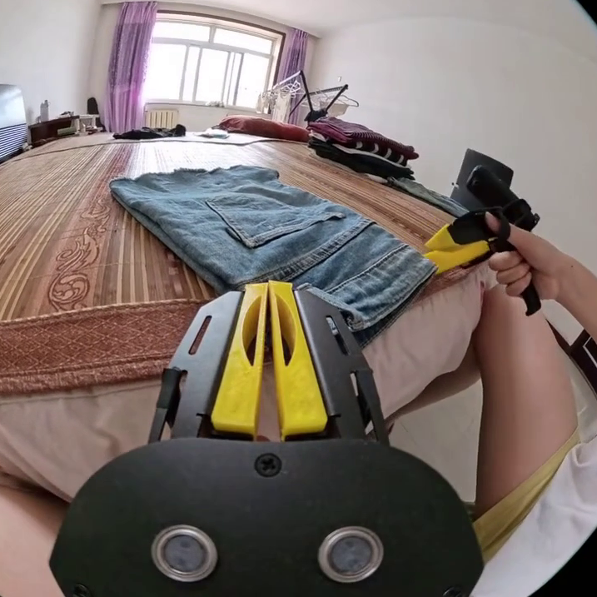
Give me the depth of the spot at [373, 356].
It's roughly 31 cm from the lens.

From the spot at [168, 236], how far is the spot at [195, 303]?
About 15 cm, straight-line.

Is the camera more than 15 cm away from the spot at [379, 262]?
Yes

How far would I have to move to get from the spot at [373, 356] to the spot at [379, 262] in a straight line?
Just about 15 cm.

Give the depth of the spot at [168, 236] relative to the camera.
Its depth is about 33 cm.

